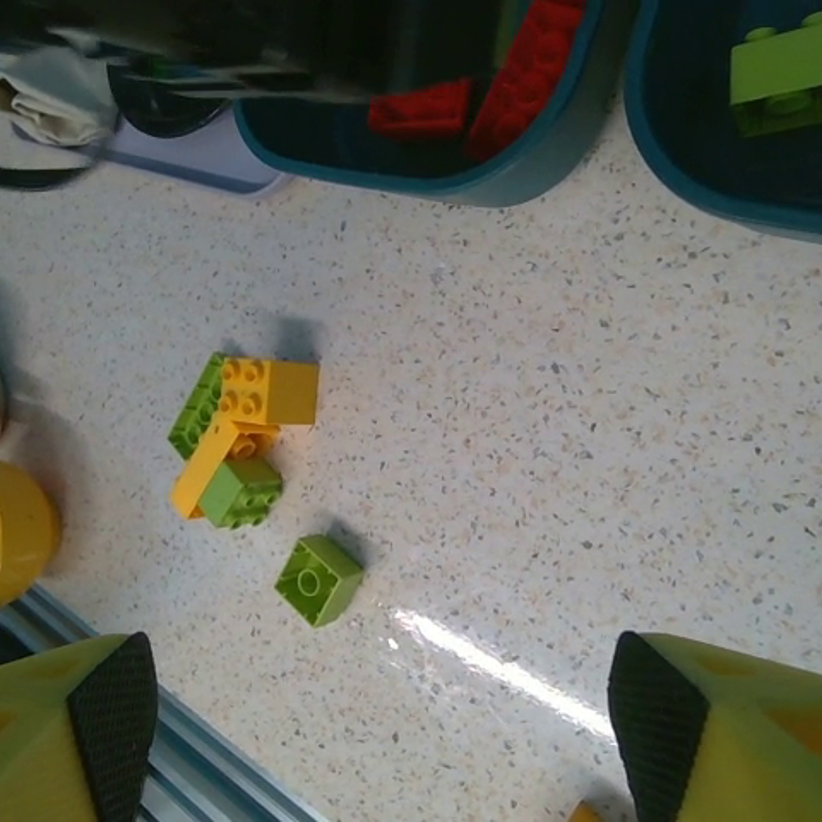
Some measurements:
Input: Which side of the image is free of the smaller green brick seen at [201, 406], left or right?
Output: Right.
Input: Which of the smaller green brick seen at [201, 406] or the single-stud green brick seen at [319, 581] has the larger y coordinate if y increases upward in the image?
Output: The smaller green brick.
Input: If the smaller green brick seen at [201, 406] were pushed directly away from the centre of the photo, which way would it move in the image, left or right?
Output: Left.
